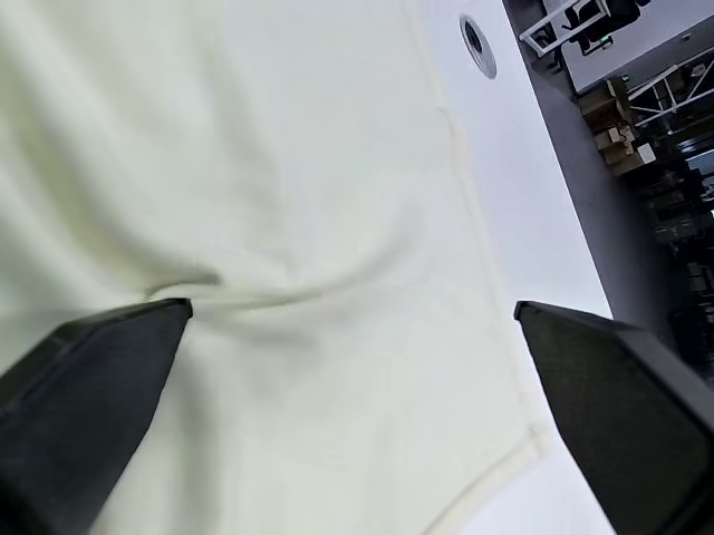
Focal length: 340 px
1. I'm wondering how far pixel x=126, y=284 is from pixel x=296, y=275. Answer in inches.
Roughly 2 inches
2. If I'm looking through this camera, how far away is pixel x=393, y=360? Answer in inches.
Roughly 7 inches
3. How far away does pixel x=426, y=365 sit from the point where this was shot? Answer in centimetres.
Roughly 18 centimetres
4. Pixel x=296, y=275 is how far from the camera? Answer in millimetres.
Roughly 133 millimetres
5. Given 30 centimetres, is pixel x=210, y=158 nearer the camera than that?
Yep
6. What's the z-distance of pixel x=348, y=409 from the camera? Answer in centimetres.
Roughly 14 centimetres
